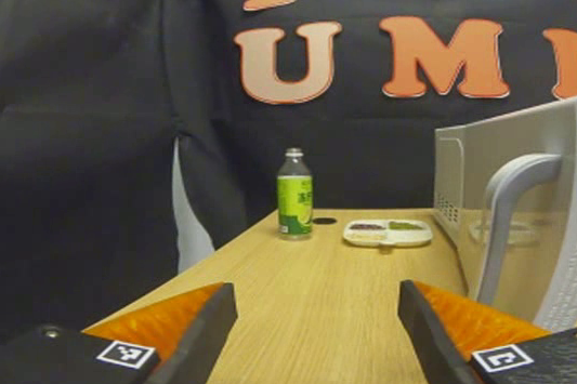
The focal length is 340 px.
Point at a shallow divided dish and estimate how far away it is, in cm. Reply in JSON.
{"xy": [387, 232], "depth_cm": 61.7}
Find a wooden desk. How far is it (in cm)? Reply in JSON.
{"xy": [319, 308], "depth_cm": 34.1}
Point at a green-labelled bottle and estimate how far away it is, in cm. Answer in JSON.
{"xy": [294, 194], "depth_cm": 62.0}
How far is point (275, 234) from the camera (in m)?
0.662
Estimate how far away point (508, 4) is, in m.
0.835
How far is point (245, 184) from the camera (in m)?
1.090
